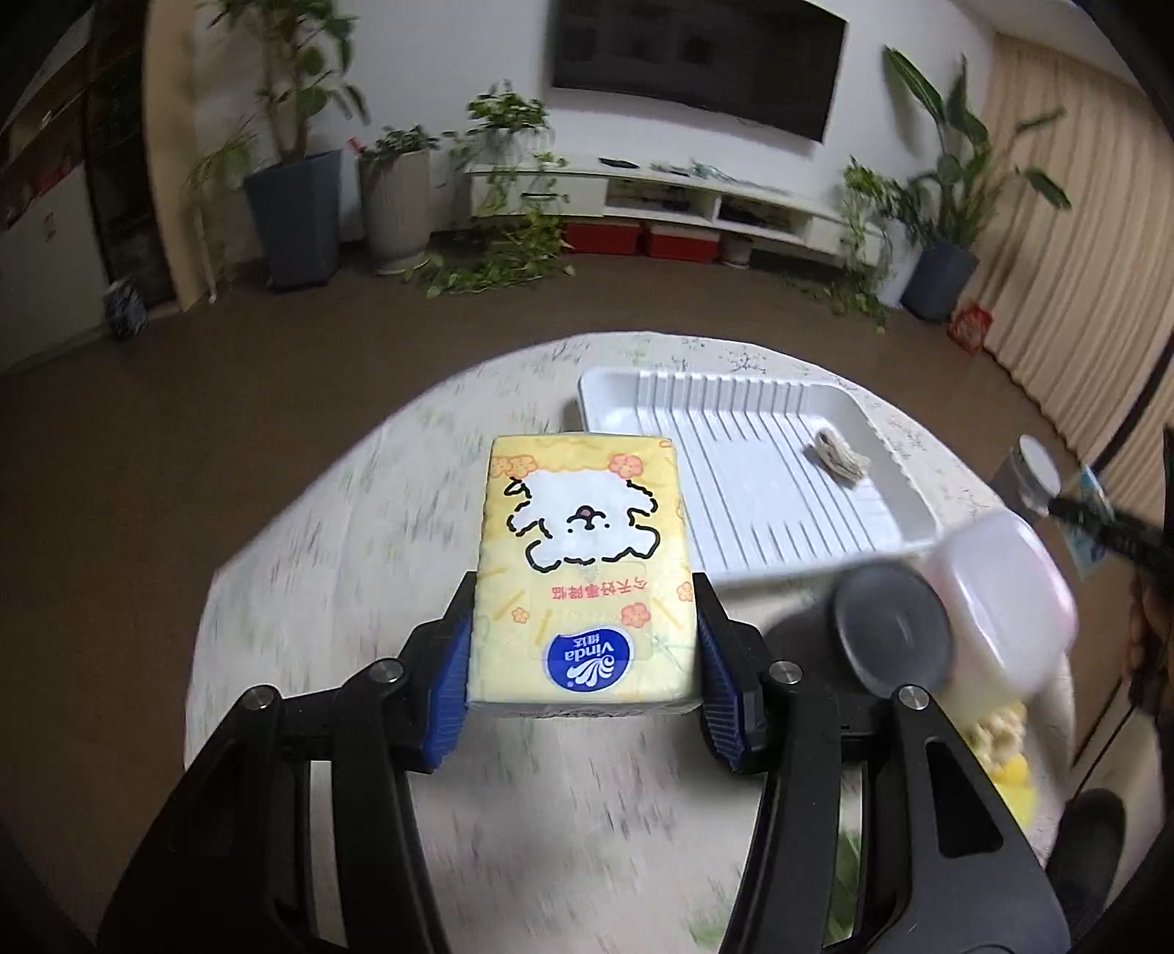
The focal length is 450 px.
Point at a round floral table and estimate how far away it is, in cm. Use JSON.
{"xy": [309, 558], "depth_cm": 24.2}
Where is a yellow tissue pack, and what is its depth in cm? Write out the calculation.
Pixel: (584, 573)
Opposite edges: (477, 575), (691, 571)
Size in pixels = √((691 − 477)² + (575 − 571)²) = 214 px
Actual size ≈ 5.1 cm
Depth = focal length × actual size / size in pixels = 450 × 5.1 / 214 = 10.7 cm
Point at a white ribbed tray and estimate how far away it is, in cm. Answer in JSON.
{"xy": [742, 478], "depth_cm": 33.2}
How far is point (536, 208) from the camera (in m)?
1.47
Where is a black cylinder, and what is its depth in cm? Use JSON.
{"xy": [892, 635], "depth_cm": 12.5}
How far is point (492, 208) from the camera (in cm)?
142.7
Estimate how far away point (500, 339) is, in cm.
129.1
